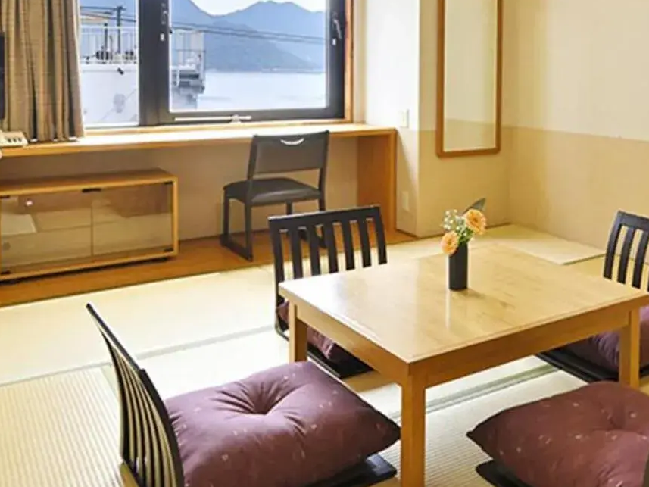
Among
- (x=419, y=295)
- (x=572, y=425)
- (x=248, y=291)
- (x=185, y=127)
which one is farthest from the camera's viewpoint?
(x=185, y=127)

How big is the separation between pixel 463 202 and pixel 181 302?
238cm

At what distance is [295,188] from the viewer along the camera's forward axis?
493cm

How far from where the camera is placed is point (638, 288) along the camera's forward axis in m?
2.93

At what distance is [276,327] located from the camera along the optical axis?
3.57 metres

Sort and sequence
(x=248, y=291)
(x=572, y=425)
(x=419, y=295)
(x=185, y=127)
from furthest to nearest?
(x=185, y=127)
(x=248, y=291)
(x=419, y=295)
(x=572, y=425)

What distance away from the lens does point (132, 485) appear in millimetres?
2305

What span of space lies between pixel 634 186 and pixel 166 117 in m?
3.06

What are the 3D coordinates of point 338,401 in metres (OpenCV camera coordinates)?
(0.04, 0.48, 2.33)

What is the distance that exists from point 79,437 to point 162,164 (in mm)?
2761

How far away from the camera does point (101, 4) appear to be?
4.81 meters

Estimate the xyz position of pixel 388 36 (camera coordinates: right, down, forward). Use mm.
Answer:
(461, -1481, 5401)

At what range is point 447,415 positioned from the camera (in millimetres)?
2707

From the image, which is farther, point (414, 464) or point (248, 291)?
point (248, 291)

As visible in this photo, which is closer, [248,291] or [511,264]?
[511,264]

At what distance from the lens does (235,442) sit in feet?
6.88

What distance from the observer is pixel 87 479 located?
2351 millimetres

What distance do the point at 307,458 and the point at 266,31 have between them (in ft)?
12.9

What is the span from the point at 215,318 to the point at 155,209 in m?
1.21

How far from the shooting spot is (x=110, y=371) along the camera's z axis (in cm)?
314

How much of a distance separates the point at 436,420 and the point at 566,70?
3201mm

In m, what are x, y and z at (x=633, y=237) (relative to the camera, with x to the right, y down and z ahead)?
(1.37, -0.03, 3.32)

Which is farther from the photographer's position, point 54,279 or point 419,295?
point 54,279
